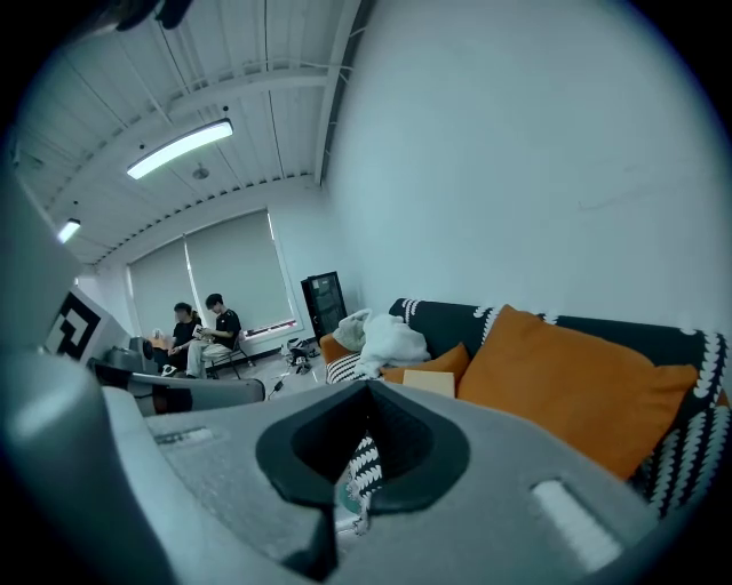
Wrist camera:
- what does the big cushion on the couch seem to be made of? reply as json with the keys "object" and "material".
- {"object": "cushion", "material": "fabric"}
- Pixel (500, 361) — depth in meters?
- I'd say 0.365m.
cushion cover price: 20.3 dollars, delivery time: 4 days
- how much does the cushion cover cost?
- 20.3 dollars
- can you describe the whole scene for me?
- it's a fisheye view of a room with pale walls, a ribbed ceiling and long ceiling lights. a couch with cushions and a patterned cover sits along the wall on the right, and two people are sitting by the covered windows in the back. part of the gripper fills the bottom of the view.
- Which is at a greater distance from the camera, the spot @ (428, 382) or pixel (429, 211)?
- pixel (429, 211)
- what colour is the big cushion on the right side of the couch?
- orange
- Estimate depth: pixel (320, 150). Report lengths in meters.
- Roughly 1.861m from the viewpoint.
